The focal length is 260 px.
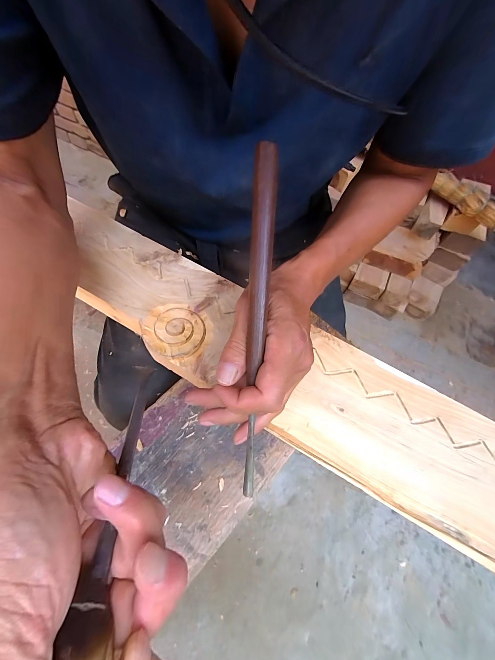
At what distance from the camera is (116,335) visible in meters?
0.332

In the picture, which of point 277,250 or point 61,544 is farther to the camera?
point 277,250

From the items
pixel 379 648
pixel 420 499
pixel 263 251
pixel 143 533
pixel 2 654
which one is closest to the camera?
pixel 2 654

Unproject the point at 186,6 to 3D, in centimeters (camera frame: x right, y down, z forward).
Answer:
(-3.6, -19.1, 15.2)

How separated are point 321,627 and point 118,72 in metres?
1.029

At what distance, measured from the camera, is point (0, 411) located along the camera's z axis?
122 millimetres

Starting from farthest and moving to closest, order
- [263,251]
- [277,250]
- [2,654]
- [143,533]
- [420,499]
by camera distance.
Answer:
[277,250]
[420,499]
[263,251]
[143,533]
[2,654]

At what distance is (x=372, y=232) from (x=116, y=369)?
343 mm

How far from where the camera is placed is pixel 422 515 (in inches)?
8.37

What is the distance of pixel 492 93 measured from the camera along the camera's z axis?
219 millimetres

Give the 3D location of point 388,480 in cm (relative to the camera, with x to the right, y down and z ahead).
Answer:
(12.0, 12.8, 21.9)

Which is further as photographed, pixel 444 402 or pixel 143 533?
pixel 444 402

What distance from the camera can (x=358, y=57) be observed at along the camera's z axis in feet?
0.596

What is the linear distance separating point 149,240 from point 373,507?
34.22 inches

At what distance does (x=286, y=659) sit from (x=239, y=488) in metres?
0.686

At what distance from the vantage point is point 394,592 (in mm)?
648

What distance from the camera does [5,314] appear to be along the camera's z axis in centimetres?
16.0

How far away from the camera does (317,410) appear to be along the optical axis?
24.6cm

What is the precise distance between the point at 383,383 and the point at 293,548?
2.198 feet

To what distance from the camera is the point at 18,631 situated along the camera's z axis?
0.085 meters

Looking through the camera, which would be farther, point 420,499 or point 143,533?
point 420,499

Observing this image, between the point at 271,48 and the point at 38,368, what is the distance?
215mm

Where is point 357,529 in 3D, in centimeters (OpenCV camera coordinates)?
(29.9, 54.2, 70.1)
